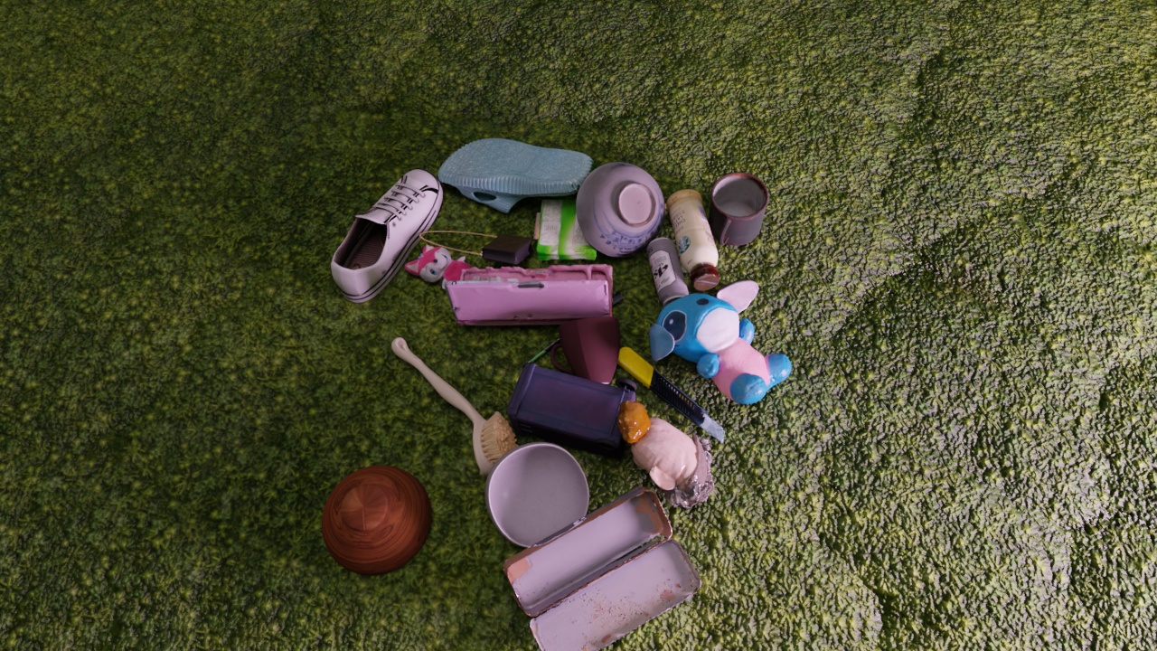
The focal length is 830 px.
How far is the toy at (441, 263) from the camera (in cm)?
127.6
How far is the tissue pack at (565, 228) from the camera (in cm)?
129.6
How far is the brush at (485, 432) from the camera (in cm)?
116.7
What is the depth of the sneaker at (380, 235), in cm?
128.7
